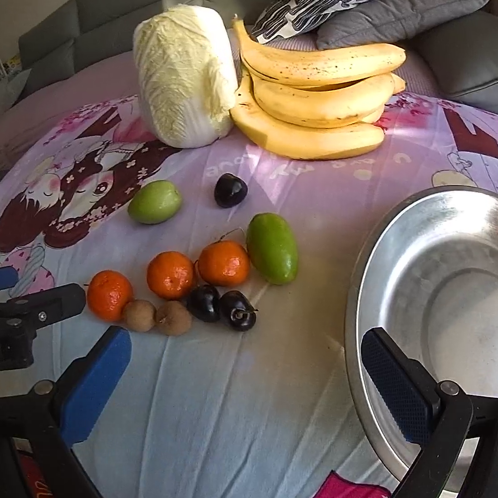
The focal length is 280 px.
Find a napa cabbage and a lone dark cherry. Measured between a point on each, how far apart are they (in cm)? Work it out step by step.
Napa cabbage: at (184, 76), depth ~ 21.9 cm
Lone dark cherry: at (231, 189), depth ~ 24.0 cm
Gap across the image ~ 11.6 cm
Depth gap = 24.0 - 21.9 = 2.1 cm
Straight-line distance = sqrt(gap across the image**2 + depth gap**2) = sqrt(11.6**2 + 2.1**2) = 11.8 cm
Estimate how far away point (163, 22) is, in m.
0.176
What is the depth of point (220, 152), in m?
0.295
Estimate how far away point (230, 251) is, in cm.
19.4
